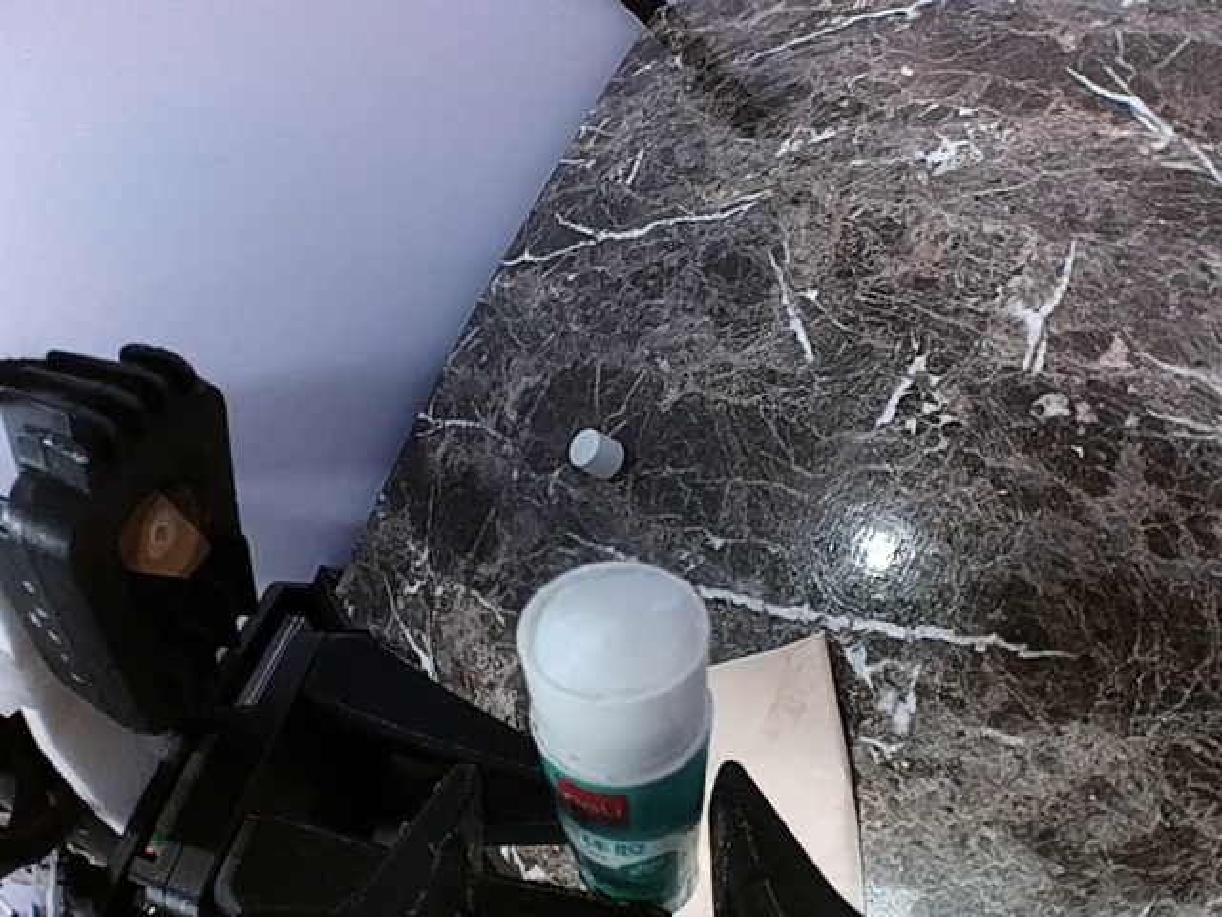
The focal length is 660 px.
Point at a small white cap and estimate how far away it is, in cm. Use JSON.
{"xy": [596, 453], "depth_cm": 36.9}
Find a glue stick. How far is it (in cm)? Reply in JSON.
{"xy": [613, 639], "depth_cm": 6.8}
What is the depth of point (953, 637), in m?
0.218
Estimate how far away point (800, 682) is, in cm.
24.2
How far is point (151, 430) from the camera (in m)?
0.068
